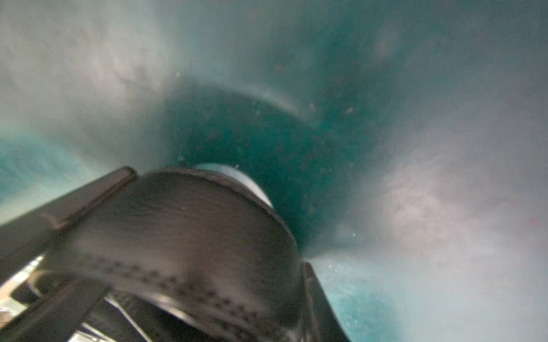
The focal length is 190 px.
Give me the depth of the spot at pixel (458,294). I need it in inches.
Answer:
3.5 in.
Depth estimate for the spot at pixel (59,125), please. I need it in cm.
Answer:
9.8 cm.
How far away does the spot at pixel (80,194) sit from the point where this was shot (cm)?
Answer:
6.5 cm.
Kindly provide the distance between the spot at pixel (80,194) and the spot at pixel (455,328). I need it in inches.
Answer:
7.2 in.
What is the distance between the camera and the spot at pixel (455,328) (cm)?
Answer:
10.4 cm.
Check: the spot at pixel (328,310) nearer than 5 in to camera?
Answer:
Yes.
